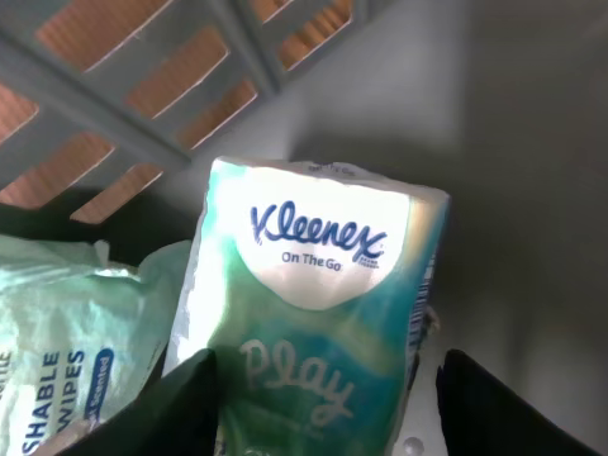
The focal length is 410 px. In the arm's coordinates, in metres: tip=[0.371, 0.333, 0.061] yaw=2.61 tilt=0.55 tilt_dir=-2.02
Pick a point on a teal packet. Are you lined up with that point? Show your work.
Teal packet: pixel (304, 298)
Where the gripper would land: (321, 374)
Gap right in the picture ≈ -0.002 m
Gap up in the picture ≈ 0.020 m
Picture right, in the arm's axes = (cos(yaw), sin(yaw)) = (cos(2.61), sin(2.61)) = (-0.862, 0.507)
Picture up, in the arm's axes = (-sin(yaw), cos(yaw)) = (-0.507, -0.862)
Move = gap right · picture right + gap up · picture up = -0.002 · (-0.862, 0.507) + 0.020 · (-0.507, -0.862) = (-0.008, -0.018) m
Goal = tip + move = (0.371, 0.333) + (-0.008, -0.018) = (0.363, 0.315) m
Length of the move = √((-0.008)² + (-0.018)²) = 0.01970 m
Lined up (within 0.02 m)? 0.01970 < 0.02, so yes
